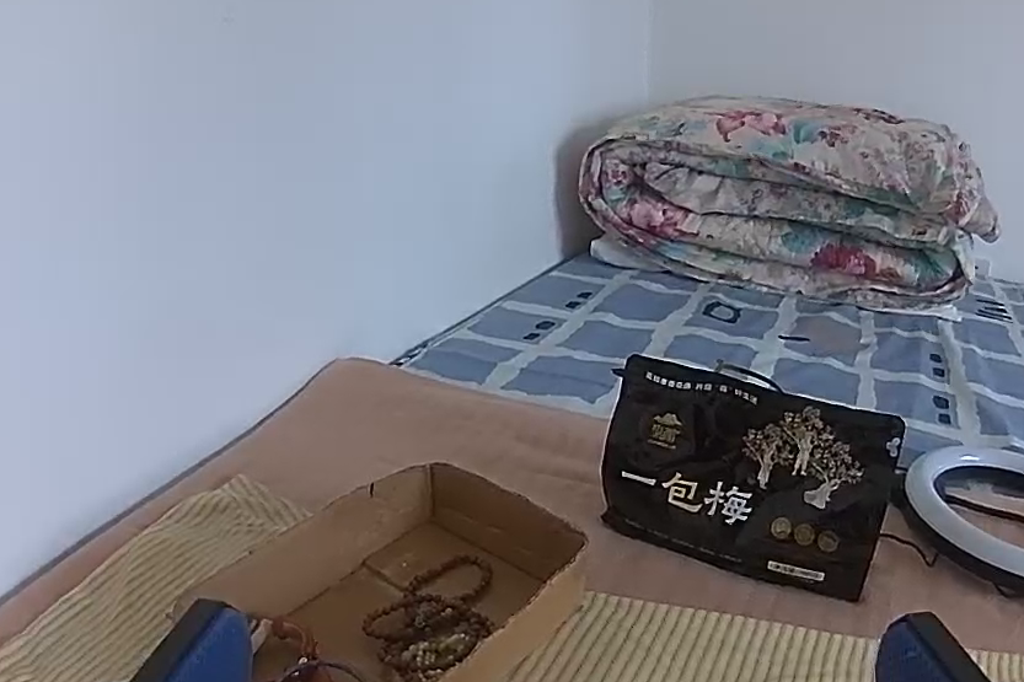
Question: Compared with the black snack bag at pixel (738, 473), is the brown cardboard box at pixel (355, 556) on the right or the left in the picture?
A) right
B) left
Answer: B)

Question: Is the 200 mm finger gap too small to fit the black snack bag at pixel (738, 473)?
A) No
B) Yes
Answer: A)

